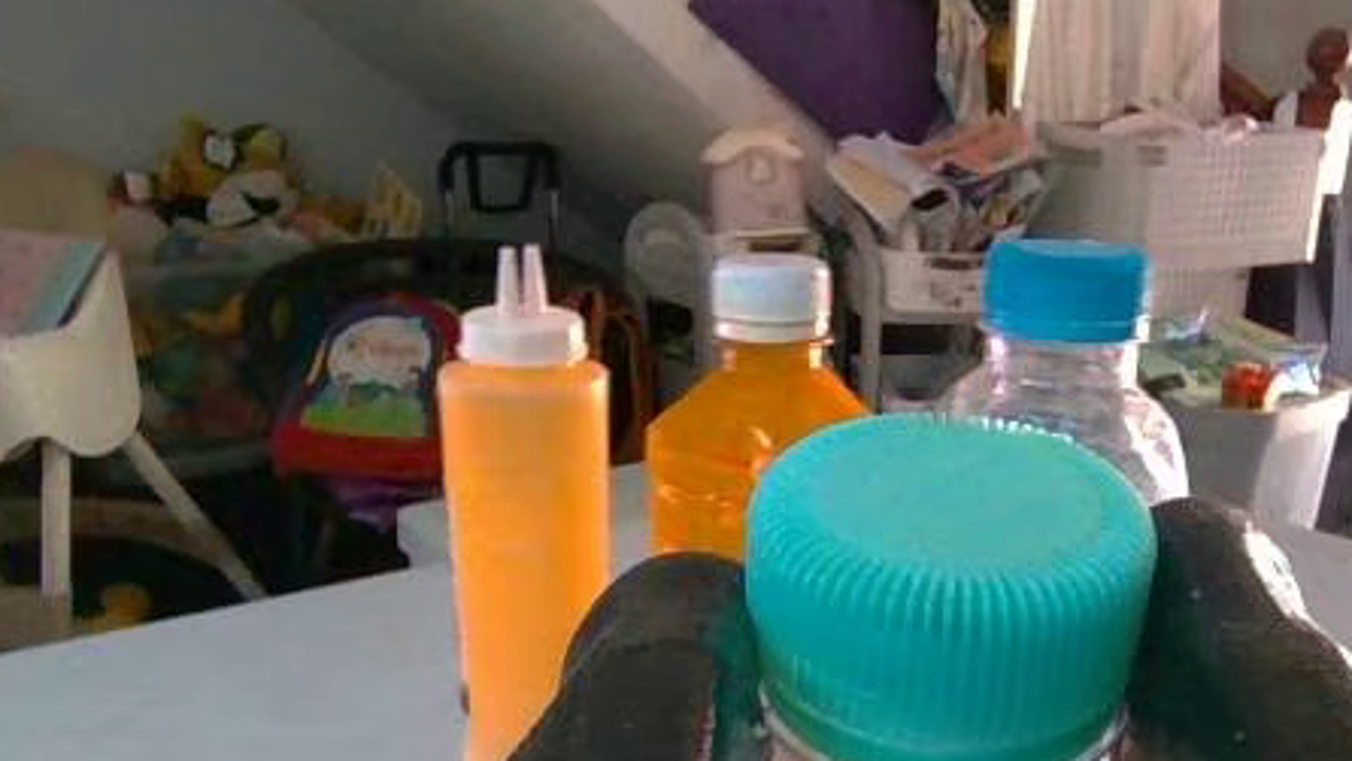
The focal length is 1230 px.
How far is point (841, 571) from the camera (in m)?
0.084
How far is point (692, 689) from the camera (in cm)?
7.6
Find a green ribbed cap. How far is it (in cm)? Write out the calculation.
Pixel: (944, 571)
Edge pixels: (751, 578), (1138, 630)
Apparent size = sqrt((1138 - 751)^2 + (630 - 578)^2) = 390 px
True size: about 2.8 cm
Distance from the camera = focal length * true size / apparent size = 1230 * 2.8 / 390 = 8.8 cm
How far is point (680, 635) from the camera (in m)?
0.083
